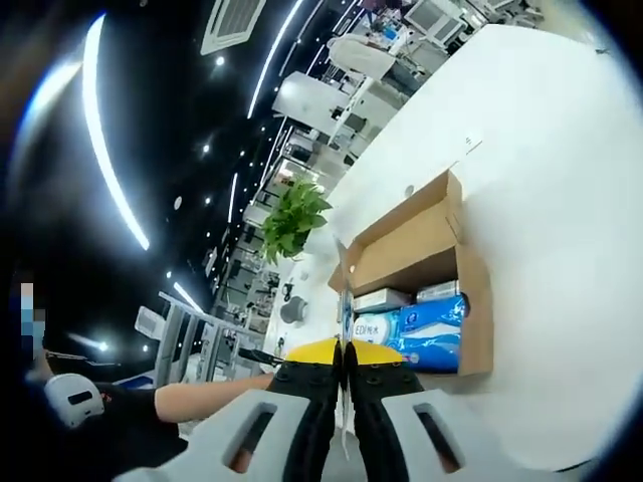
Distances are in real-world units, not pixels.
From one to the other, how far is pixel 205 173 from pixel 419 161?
149.03 inches

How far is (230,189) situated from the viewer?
4419mm

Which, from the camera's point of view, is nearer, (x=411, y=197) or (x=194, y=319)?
(x=411, y=197)

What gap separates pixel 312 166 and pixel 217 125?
3.125 metres

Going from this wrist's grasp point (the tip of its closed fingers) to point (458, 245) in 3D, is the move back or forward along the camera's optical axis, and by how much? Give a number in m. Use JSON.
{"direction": "forward", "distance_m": 0.095}

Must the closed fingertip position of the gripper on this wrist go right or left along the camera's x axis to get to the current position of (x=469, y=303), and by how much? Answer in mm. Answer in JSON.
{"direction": "right", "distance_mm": 130}

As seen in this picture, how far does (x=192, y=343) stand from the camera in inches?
102.84

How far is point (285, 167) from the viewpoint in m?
5.615

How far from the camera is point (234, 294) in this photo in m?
5.285

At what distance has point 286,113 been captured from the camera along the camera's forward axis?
4759mm

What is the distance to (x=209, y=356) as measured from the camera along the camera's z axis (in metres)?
2.153

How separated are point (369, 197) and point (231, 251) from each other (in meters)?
5.557

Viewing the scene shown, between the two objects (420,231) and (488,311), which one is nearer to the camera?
(488,311)

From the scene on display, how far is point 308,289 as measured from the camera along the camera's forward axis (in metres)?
0.992

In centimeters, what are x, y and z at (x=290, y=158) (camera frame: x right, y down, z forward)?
(-133.3, -250.2, 558.0)

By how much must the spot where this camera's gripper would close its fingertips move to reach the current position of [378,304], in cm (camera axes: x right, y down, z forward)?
(6.3, 5.3, 24.6)

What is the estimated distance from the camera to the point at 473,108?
1.190 ft

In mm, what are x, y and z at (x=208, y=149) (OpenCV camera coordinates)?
(-2201, -1649, 2844)

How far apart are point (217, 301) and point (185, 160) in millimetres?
4102

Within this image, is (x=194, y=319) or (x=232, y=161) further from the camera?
(x=232, y=161)

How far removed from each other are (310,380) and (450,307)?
0.231 metres

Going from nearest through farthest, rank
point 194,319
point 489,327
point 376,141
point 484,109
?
point 489,327
point 484,109
point 376,141
point 194,319

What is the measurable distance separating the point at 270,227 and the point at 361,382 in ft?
2.594

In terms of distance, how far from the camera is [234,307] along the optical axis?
518.6 centimetres

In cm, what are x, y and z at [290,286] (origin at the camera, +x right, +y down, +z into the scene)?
(-30.6, 26.9, 134.8)

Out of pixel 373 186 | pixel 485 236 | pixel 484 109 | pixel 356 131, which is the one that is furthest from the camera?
pixel 356 131

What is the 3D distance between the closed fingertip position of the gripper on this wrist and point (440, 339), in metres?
0.164
